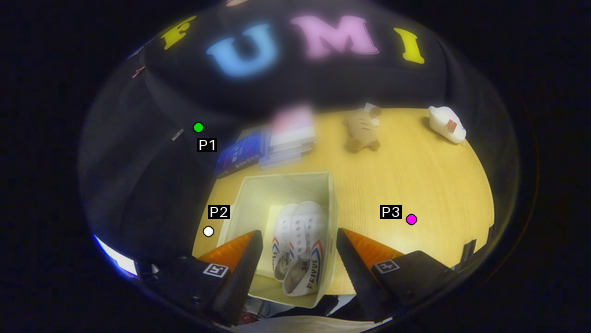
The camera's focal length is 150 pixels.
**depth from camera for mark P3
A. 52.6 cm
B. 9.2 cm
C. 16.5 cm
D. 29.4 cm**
D. 29.4 cm

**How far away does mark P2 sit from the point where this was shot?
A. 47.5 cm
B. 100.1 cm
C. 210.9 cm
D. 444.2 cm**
A. 47.5 cm

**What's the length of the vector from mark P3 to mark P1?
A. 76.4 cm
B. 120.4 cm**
B. 120.4 cm

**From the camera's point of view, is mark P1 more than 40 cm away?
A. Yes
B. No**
A. Yes

